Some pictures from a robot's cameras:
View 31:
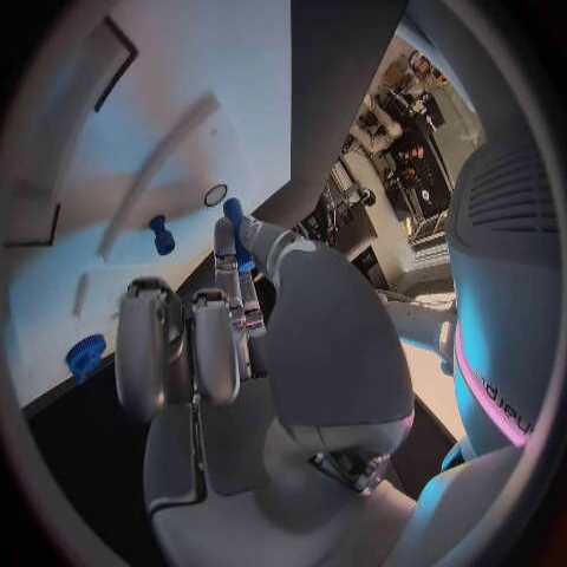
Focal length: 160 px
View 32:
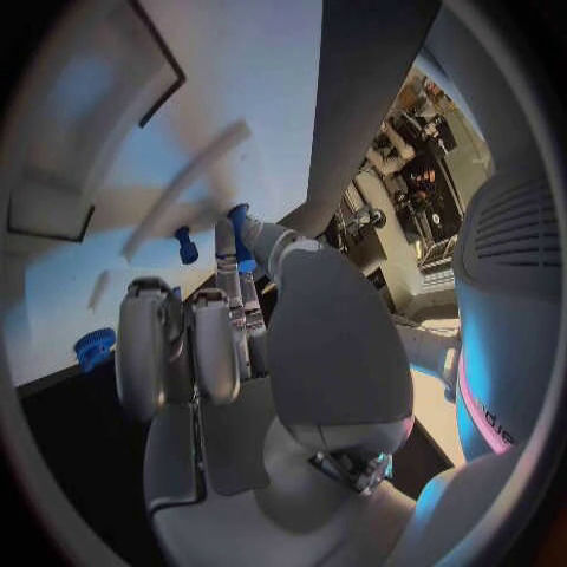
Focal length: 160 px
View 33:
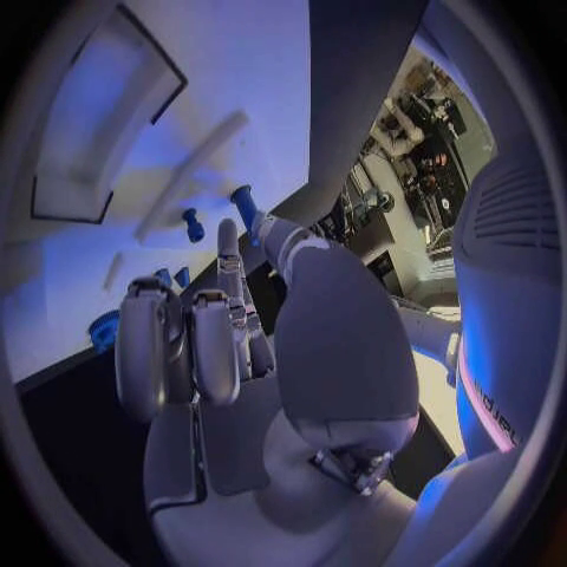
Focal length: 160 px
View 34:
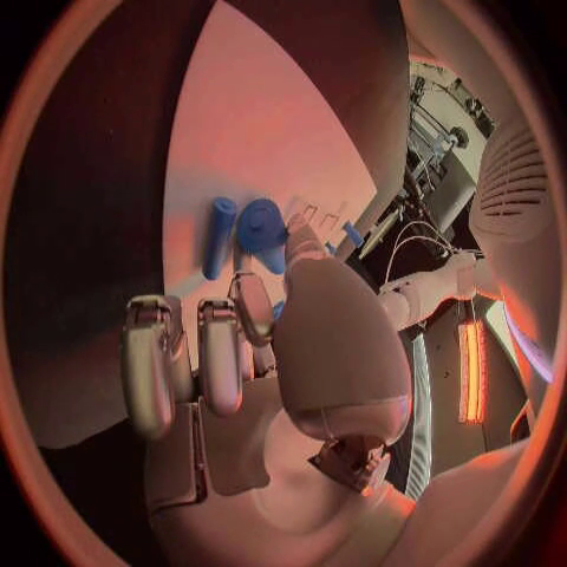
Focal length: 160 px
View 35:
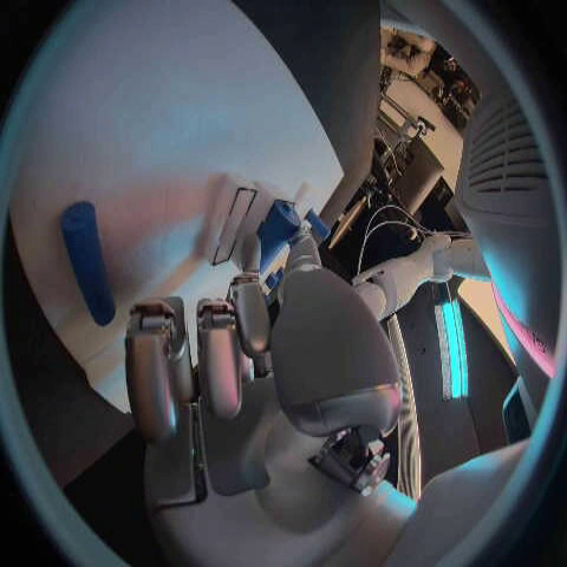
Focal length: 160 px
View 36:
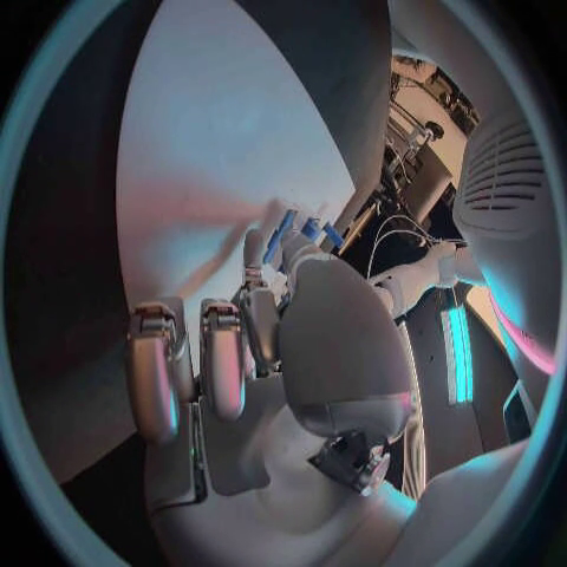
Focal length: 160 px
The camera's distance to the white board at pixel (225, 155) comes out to 2.6 inches.
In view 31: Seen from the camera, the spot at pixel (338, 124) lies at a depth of 6.1 inches.
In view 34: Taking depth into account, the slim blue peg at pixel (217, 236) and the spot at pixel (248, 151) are 1.7 inches apart.
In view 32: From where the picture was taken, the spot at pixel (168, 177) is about 2.5 inches away.
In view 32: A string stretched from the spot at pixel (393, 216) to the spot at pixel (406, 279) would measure 41.7 inches.
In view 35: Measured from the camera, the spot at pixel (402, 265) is 14.3 inches away.
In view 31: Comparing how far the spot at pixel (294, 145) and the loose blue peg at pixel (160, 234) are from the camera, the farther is the spot at pixel (294, 145).
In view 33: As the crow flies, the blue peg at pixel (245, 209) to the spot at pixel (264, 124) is 2.3 inches.
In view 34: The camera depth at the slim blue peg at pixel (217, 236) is 3.5 inches.
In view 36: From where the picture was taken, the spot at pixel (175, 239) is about 3.0 inches away.
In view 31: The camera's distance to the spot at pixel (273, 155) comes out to 5.3 inches.
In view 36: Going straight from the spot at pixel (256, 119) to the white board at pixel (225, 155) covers 0.9 inches.
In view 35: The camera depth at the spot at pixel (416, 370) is 67.3 inches.
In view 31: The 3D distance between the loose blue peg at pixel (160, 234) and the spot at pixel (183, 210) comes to 1.1 inches.
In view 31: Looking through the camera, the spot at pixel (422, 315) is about 12.3 inches away.
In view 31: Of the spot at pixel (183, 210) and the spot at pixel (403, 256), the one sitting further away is the spot at pixel (403, 256).
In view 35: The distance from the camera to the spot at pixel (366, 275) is 14.5 inches.
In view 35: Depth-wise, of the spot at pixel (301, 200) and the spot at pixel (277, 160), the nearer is the spot at pixel (277, 160).
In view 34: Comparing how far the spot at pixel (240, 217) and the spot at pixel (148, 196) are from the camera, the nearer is the spot at pixel (148, 196).
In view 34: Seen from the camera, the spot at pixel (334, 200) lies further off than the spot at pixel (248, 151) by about 4.3 inches.
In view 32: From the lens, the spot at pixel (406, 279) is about 105.0 inches away.
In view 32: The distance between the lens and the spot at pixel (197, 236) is 4.9 inches.
